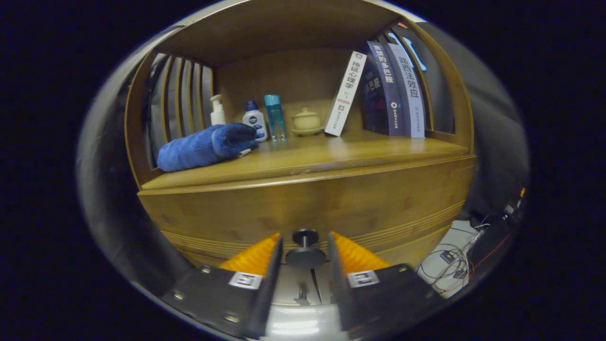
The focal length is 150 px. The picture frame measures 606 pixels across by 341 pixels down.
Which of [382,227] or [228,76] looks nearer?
[382,227]

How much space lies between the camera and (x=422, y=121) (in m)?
0.21

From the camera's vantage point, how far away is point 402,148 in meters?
0.17

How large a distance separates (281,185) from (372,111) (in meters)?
0.32

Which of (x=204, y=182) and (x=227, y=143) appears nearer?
(x=204, y=182)

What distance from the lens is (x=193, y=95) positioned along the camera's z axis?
0.902 feet

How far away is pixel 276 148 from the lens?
25.4cm

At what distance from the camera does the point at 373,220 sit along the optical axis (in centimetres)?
14.9

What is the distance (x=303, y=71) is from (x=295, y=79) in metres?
0.04

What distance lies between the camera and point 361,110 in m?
0.41

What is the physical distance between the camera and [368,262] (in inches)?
3.41

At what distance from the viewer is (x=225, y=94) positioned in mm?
396

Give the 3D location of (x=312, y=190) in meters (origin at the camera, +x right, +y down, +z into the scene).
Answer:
(0.005, 0.014, 0.134)

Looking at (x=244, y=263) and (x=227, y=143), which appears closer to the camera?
(x=244, y=263)

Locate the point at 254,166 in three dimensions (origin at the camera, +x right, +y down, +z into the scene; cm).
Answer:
(-5.5, -1.3, 15.7)

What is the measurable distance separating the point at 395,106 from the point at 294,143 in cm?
21.6

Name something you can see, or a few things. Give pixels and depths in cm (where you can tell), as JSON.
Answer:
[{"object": "white pump bottle", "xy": [217, 110], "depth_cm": 34.2}, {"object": "white-and-blue bottle", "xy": [254, 121], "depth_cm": 38.0}, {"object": "white sheet", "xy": [433, 264]}, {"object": "clear blue bottle", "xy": [274, 117]}, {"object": "countertop", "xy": [331, 154], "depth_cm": 17.0}, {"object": "lidded cream cup", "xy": [307, 121], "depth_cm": 34.7}]

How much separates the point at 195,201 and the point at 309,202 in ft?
0.41
